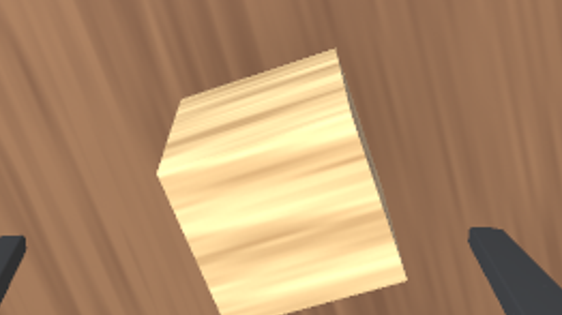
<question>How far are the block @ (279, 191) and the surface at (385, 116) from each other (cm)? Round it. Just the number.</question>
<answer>6</answer>
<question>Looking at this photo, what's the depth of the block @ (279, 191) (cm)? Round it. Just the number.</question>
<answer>17</answer>
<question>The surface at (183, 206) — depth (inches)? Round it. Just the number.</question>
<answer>7</answer>
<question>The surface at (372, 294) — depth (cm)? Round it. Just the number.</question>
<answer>24</answer>
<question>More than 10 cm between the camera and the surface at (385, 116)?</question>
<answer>Yes</answer>
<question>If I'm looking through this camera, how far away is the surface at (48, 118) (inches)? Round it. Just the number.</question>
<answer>8</answer>
